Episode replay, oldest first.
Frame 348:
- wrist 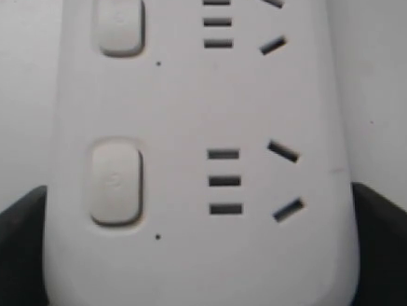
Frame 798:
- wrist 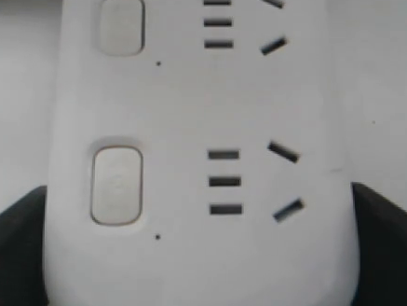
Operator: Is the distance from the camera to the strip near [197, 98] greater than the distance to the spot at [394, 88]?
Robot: no
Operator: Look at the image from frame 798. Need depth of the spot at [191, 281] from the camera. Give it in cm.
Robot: roughly 9.6 centimeters
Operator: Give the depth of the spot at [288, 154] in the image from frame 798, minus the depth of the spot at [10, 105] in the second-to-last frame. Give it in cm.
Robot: -2.9 centimeters
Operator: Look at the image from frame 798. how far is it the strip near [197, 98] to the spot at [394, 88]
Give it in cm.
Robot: roughly 7.2 centimeters
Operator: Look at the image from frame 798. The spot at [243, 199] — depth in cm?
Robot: roughly 10.1 centimeters
